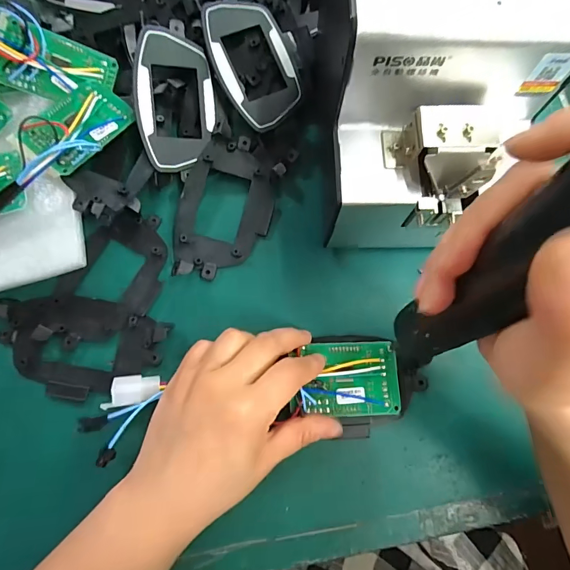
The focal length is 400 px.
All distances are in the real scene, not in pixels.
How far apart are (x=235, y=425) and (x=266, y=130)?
0.22m

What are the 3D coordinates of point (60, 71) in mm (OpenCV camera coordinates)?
(-171, -163, 302)

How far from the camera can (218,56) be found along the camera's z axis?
0.31 meters

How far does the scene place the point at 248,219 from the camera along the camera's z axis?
12.36 inches

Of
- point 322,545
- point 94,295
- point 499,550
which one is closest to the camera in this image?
point 322,545

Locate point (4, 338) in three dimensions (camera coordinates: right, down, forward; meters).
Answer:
(-0.202, 0.038, 0.285)

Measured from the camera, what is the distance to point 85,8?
32.4 cm

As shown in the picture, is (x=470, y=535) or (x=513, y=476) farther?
(x=470, y=535)

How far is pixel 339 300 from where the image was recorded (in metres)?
0.30

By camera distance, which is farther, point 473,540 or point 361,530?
point 473,540

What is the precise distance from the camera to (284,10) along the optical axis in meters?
0.33

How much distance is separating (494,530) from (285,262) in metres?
0.36

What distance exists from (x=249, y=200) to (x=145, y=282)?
0.10 meters

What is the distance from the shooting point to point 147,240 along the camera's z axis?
309 mm

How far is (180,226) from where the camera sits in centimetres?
30.5

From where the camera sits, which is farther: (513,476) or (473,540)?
(473,540)

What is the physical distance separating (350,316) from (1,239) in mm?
256

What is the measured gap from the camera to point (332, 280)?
30.6 centimetres

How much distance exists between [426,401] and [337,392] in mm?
65

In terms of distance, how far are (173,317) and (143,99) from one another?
16.4 cm

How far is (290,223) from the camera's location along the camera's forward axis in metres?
0.32

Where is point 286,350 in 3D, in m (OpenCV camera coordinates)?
(0.001, 0.042, 0.255)

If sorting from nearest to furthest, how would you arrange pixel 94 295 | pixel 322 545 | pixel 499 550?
pixel 322 545 < pixel 94 295 < pixel 499 550
